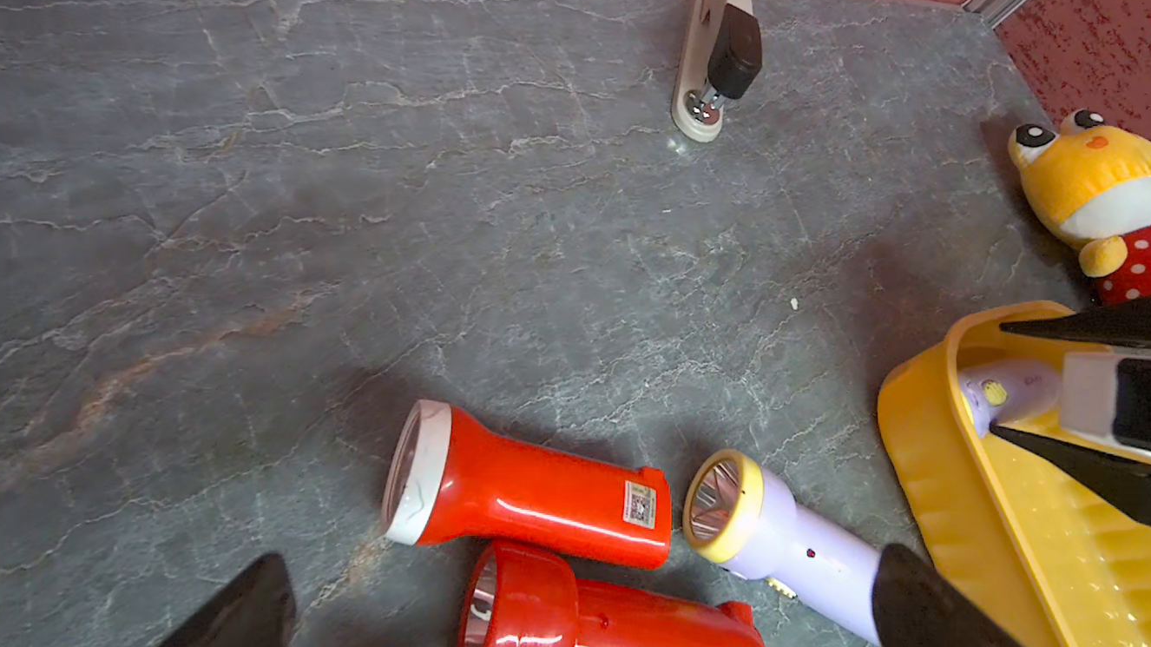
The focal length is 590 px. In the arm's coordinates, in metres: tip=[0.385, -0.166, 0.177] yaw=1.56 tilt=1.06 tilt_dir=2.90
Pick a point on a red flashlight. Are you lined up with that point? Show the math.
Red flashlight: at (609, 643)
Spot straight below the gripper: (426, 608)
Error right in the picture ≈ 0.060 m
Error up in the picture ≈ -0.011 m
Picture right, in the arm's axes = (cos(yaw), sin(yaw)) = (cos(1.56), sin(1.56)) = (0.011, 1.000)
Picture up, in the arm's axes = (-sin(yaw), cos(yaw)) = (-1.000, 0.011)
Move = error right · picture right + error up · picture up = 0.060 · (0.011, 1.000) + (-0.011) · (-1.000, 0.011) = (0.012, 0.060) m
Goal = tip + move = (0.385, -0.166) + (0.012, 0.060) = (0.397, -0.106) m
Length of the move = √(0.012² + 0.060²) = 0.061 m
Lined up (within 0.02 m)? 0.061 ≥ 0.02, so no
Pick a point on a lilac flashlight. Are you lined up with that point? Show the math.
Lilac flashlight: at (748, 527)
Spot straight below the gripper: (426, 608)
Error right in the picture ≈ 0.123 m
Error up in the picture ≈ 0.026 m
Picture right, in the arm's axes = (cos(yaw), sin(yaw)) = (cos(1.56), sin(1.56)) = (0.011, 1.000)
Picture up, in the arm's axes = (-sin(yaw), cos(yaw)) = (-1.000, 0.011)
Move = error right · picture right + error up · picture up = 0.123 · (0.011, 1.000) + 0.026 · (-1.000, 0.011) = (-0.025, 0.123) m
Goal = tip + move = (0.385, -0.166) + (-0.025, 0.123) = (0.360, -0.043) m
Length of the move = √((-0.025)² + 0.123²) = 0.126 m
Lined up (within 0.02 m)? 0.126 ≥ 0.02, so no
